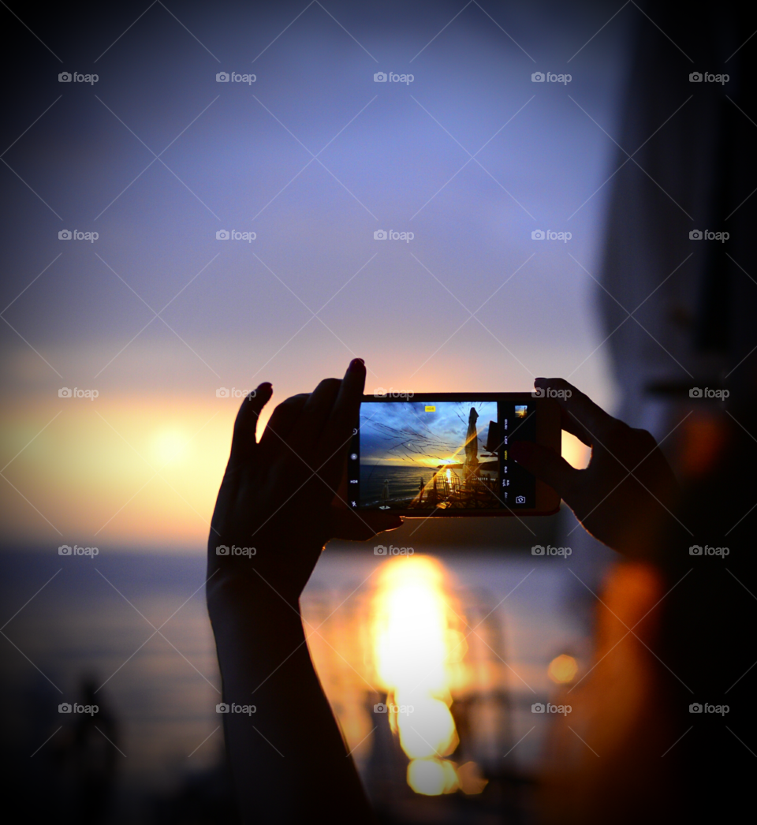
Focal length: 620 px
Q: how long is the smartphone located at (450,453)
[centimetres] Roughly is fine. Digits only.
A: 14
Q: Find the true width of the smartphone located at (450,453). [centimetres] Roughly is fine. Digits only.
A: 8
